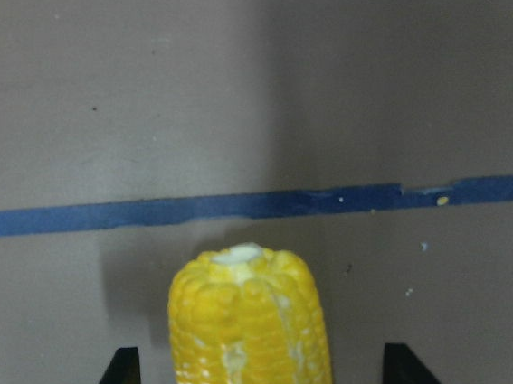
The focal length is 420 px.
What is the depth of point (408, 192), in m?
0.156
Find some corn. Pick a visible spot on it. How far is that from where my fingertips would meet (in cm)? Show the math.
Where the fingertips would meet: pixel (258, 357), depth ≈ 16.0 cm
Corn: pixel (248, 341), depth ≈ 11.6 cm
Forward = object depth - fingertip depth = 11.6 - 16.0 = -4.4 cm
Right of the fingertips ≈ -0.6 cm
Down from the fingertips ≈ -2.1 cm
Straight-line distance = √(forward² + right² + down²) = √((-4.4)² + (-0.6)² + (-2.1)²) = 4.9 cm
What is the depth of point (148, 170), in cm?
15.5
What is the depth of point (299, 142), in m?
0.153
